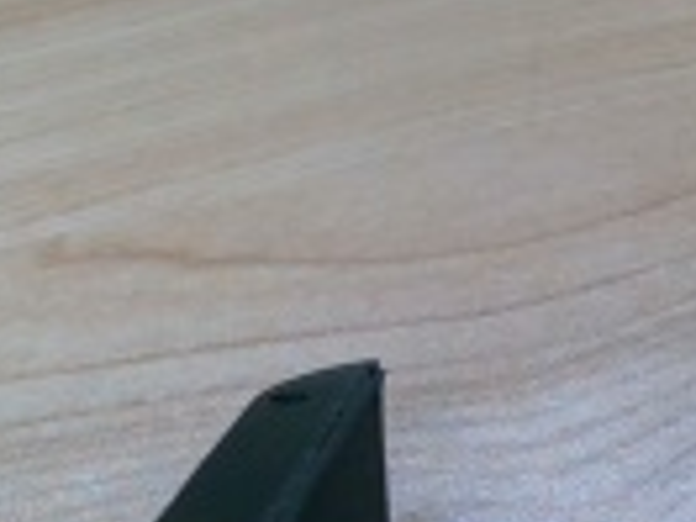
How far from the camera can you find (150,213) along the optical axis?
0.139 m

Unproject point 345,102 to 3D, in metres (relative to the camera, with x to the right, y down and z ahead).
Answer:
(0.000, -0.019, 0.145)

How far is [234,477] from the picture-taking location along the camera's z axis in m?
0.076

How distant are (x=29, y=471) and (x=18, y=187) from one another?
0.038 m

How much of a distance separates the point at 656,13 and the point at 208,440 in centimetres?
7.8

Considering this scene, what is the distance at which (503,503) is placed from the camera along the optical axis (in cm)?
10.9

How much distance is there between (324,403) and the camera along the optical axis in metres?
0.086

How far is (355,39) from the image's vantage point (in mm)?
152

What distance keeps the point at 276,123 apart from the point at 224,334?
3.0cm

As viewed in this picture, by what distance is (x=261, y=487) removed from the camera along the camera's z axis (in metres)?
0.074

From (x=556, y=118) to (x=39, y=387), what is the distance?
65mm

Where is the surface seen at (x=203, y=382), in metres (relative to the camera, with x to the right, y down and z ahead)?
(-0.015, 0.013, 0.124)

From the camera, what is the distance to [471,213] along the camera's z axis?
0.132 meters

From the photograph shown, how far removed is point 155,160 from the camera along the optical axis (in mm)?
144

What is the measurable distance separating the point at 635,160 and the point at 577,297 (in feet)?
0.068

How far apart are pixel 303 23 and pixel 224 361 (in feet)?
0.168

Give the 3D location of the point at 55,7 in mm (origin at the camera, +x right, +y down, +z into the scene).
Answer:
(-36, -32, 163)

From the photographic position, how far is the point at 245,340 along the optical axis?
0.414ft
